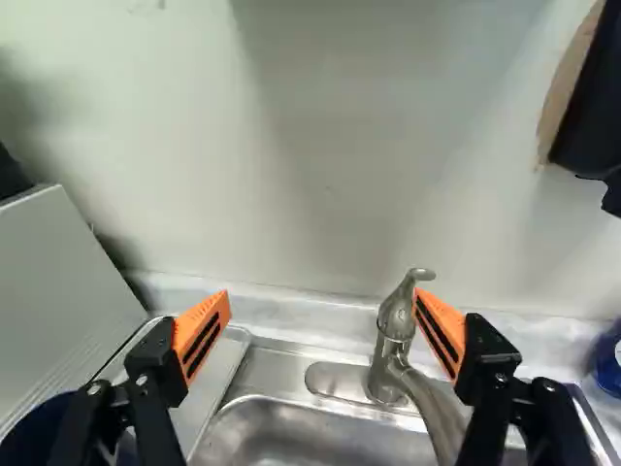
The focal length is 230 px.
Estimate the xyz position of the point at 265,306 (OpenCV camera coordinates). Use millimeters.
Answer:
(-105, 123, 447)

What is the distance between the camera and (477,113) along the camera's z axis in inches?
9.49

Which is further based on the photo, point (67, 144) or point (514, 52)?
point (67, 144)

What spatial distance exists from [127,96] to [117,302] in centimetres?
34.0

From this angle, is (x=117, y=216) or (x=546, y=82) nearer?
(x=546, y=82)

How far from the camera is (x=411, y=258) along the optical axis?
35.6cm

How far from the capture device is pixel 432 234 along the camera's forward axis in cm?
32.7

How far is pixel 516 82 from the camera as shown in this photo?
8.68 inches

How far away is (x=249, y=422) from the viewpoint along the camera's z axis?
402mm

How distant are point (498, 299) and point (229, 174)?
0.461m

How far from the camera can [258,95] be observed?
0.891 ft

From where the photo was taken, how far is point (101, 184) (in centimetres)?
39.3

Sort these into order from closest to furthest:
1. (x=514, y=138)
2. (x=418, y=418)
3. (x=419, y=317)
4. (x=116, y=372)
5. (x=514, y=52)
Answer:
(x=419, y=317)
(x=514, y=52)
(x=514, y=138)
(x=418, y=418)
(x=116, y=372)

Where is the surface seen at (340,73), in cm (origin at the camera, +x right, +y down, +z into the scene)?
(2.1, -18.1, 24.4)

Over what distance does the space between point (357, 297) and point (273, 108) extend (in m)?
0.322

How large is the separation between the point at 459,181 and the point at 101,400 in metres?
0.353

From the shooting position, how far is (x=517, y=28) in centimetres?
19.8
